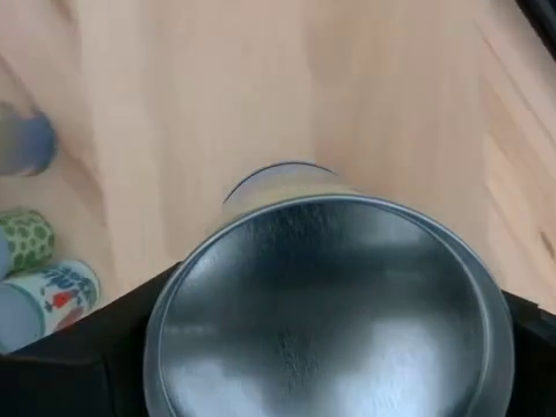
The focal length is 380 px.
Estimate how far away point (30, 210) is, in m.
0.37
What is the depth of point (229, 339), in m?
0.07
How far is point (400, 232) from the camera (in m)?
0.07
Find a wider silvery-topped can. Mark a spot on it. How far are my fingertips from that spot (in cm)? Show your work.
Where the fingertips would meet: pixel (312, 275), depth ≈ 10.9 cm
Wider silvery-topped can: pixel (330, 314), depth ≈ 6.8 cm
Ahead = object depth - fingertip depth = 6.8 - 10.9 = -4.1 cm
Right of the fingertips ≈ -0.1 cm
Down from the fingertips ≈ 0.0 cm
Total distance = √(ahead² + right² + down²) = √((-4.1)² + (-0.1)² + 0.0²) = 4.1 cm
